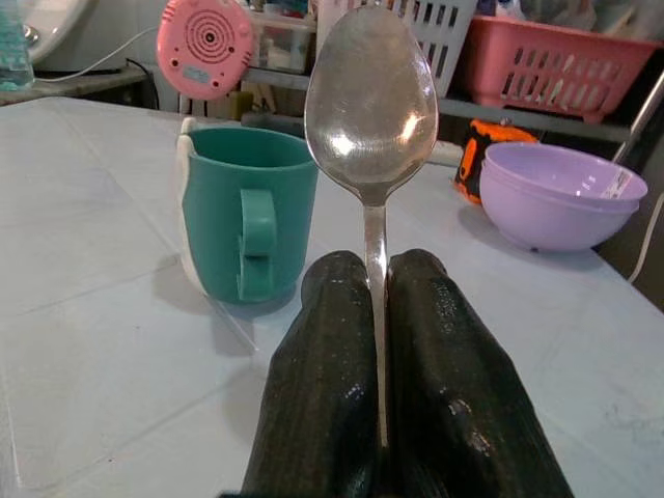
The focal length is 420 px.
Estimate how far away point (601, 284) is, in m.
0.36
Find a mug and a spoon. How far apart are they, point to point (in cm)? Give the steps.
Mug: at (247, 191), depth ~ 20.1 cm
Spoon: at (371, 104), depth ~ 11.9 cm
Difference in the image plane ~ 5.4 cm
Depth difference = 20.1 - 11.9 = 8.2 cm
Total distance = sqrt(difference in the image plane**2 + depth difference**2) = sqrt(5.4**2 + 8.2**2) = 9.8 cm
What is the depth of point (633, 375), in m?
0.26
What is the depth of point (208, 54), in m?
0.58
